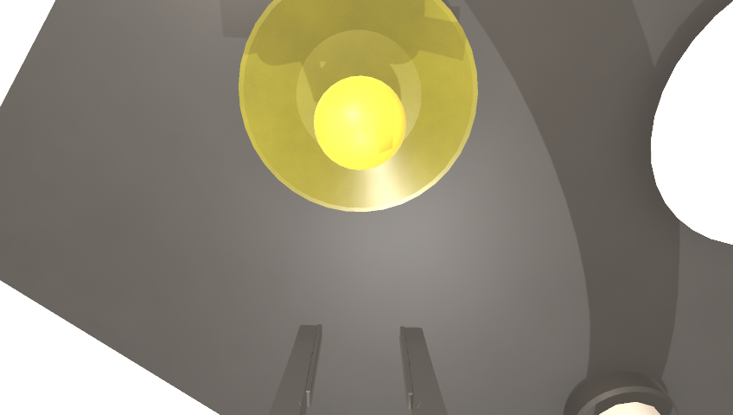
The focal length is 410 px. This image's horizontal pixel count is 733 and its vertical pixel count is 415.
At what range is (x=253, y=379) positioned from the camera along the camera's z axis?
366 mm

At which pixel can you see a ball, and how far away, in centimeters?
[360, 123], 22.4 centimeters

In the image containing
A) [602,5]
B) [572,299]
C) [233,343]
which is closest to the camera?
[602,5]

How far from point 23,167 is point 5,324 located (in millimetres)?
1440

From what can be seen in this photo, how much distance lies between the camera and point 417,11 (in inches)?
9.59

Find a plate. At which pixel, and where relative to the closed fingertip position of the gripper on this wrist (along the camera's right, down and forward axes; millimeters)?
[341,48], offset (-14, -149, 111)

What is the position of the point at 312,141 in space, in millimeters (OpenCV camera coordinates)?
(-38, -46, 284)

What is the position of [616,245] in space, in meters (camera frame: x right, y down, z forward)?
(0.191, 0.029, 0.311)

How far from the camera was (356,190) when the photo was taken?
0.285m

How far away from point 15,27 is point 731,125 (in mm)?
1392

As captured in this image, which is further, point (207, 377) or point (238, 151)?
point (207, 377)

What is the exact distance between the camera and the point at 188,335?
0.350 meters

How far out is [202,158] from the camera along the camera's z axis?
0.295m

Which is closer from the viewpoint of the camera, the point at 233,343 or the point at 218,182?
the point at 218,182

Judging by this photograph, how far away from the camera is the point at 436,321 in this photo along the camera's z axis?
1.114 ft

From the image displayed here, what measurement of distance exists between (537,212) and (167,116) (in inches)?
10.85

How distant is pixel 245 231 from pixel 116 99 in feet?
0.416

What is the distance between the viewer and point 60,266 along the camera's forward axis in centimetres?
33.0

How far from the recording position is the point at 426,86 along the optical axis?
26.8 cm
